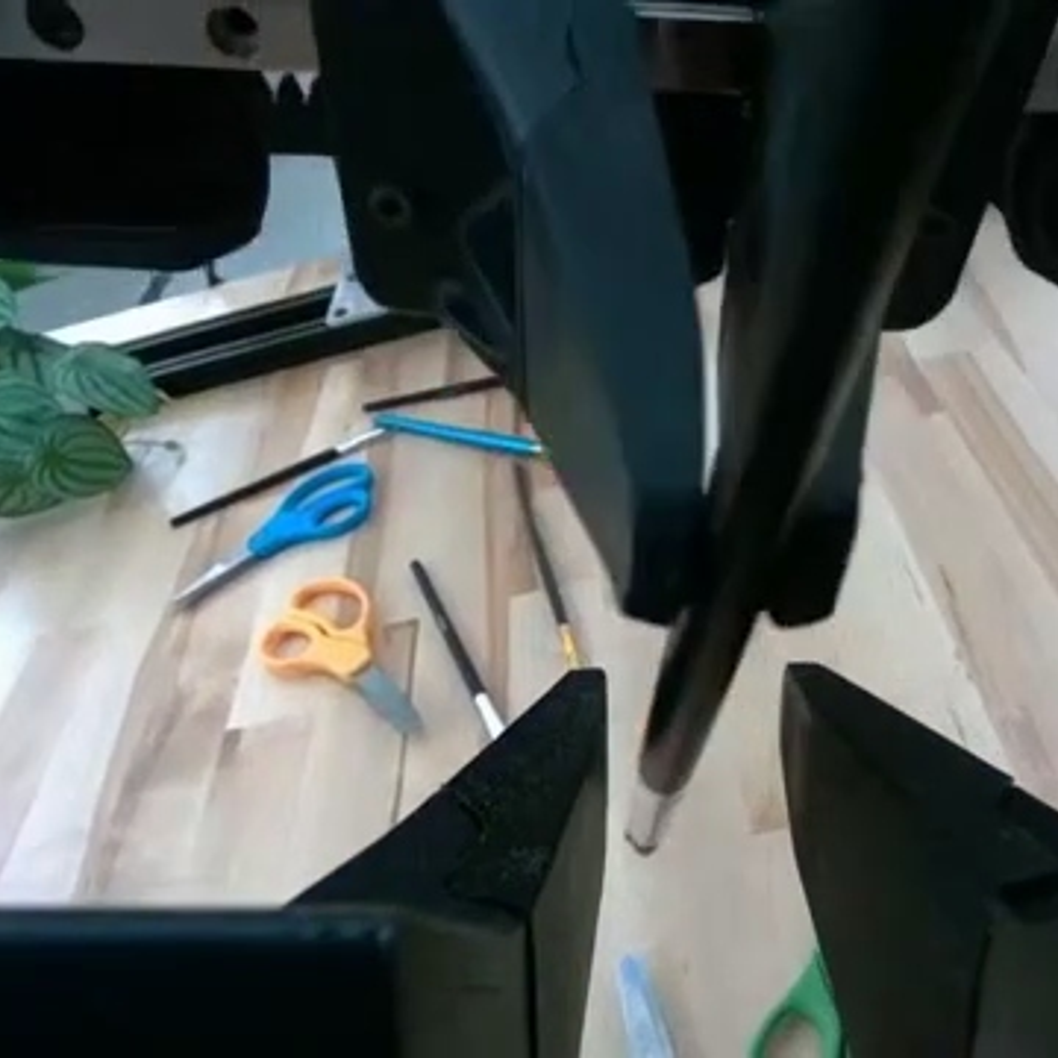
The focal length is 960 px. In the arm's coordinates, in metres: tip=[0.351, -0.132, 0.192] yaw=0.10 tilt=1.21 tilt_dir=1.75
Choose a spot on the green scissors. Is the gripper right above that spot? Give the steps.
Green scissors: at (806, 1003)
Spot straight below the gripper: (695, 703)
Gap right in the image ≈ 0.002 m
Gap up in the image ≈ 0.049 m, after correcting for the viewing angle (in raw pixels, the point is below the landing spot)
Image right, in the arm's axes = (cos(yaw), sin(yaw)) = (cos(0.10), sin(0.10)) = (0.995, 0.100)
Image up, in the arm's axes = (-sin(yaw), cos(yaw)) = (-0.100, 0.995)
Move = gap right · image right + gap up · image up = 0.002 · (0.995, 0.100) + 0.049 · (-0.100, 0.995) = (-0.003, 0.049) m
Goal = tip + move = (0.351, -0.132) + (-0.003, 0.049) = (0.348, -0.083) m
Distance to move = √((-0.003)² + 0.049²) = 0.049 m
Lined up (within 0.02 m)? 0.049 ≥ 0.02, so no
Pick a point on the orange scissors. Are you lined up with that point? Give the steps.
Orange scissors: at (310, 645)
Spot straight below the gripper: (695, 703)
Gap right in the image ≈ -0.201 m
Gap up in the image ≈ 0.234 m
Image right, in the arm's axes = (cos(yaw), sin(yaw)) = (cos(0.10), sin(0.10)) = (0.995, 0.100)
Image up, in the arm's axes = (-sin(yaw), cos(yaw)) = (-0.100, 0.995)
Move = gap right · image right + gap up · image up = -0.201 · (0.995, 0.100) + 0.234 · (-0.100, 0.995) = (-0.223, 0.213) m
Goal = tip + move = (0.351, -0.132) + (-0.223, 0.213) = (0.128, 0.081) m
Distance to move = √((-0.223)² + 0.213²) = 0.308 m
Lined up (within 0.02 m)? 0.308 ≥ 0.02, so no
